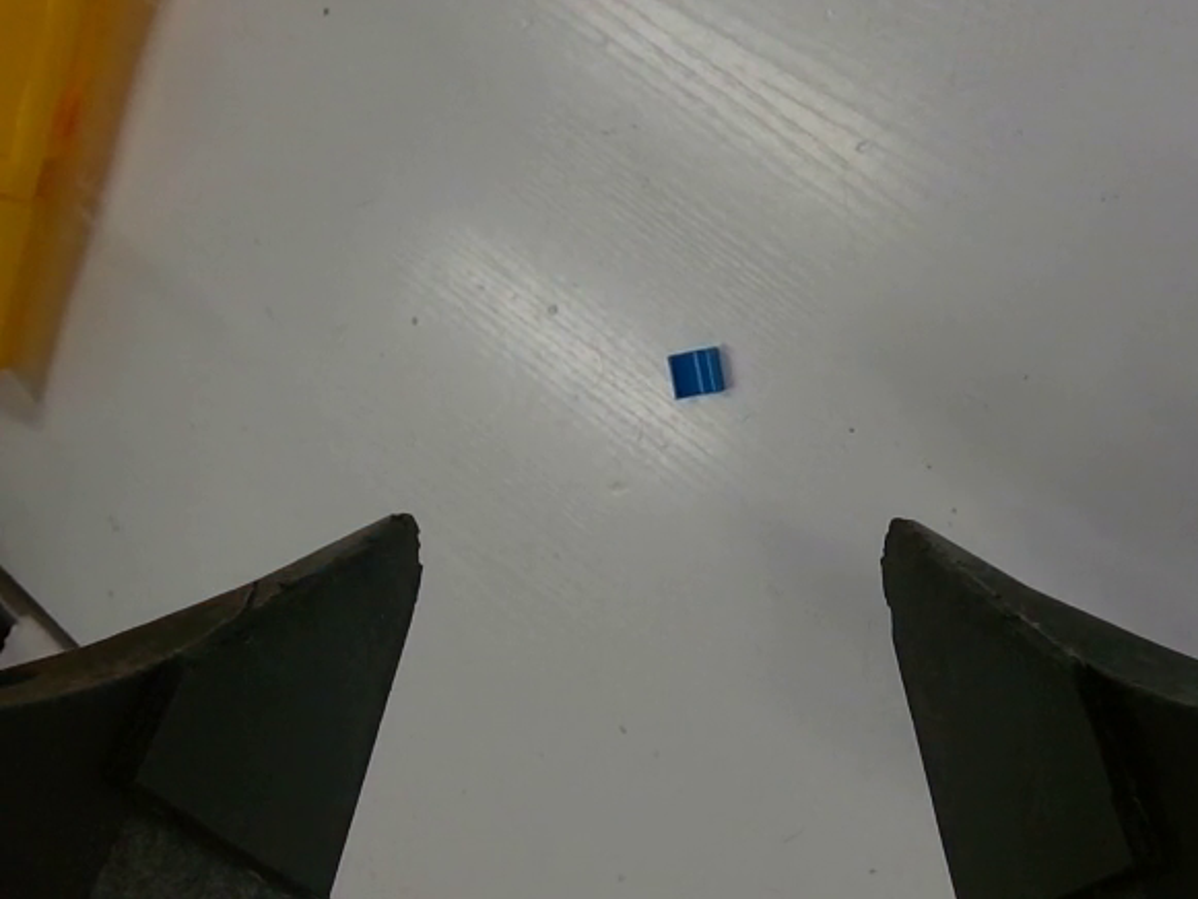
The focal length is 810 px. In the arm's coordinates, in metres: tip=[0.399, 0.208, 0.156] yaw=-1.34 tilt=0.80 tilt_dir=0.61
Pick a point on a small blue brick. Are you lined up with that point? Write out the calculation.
Small blue brick: pixel (697, 370)
Where the gripper would land if lowered straight down: (808, 437)
Error right in the picture ≈ -0.038 m
Error up in the picture ≈ 0.022 m
Picture right, in the arm's axes = (cos(yaw), sin(yaw)) = (cos(-1.34), sin(-1.34)) = (0.229, -0.973)
Picture up, in the arm's axes = (-sin(yaw), cos(yaw)) = (0.973, 0.229)
Move = error right × picture right + error up × picture up = -0.038 × (0.229, -0.973) + 0.022 × (0.973, 0.229) = (0.013, 0.042) m
Goal = tip + move = (0.399, 0.208) + (0.013, 0.042) = (0.412, 0.250) m
Length of the move = √(0.013² + 0.042²) = 0.044 m
Lined up (within 0.02 m)? 0.044 ≥ 0.02, so no
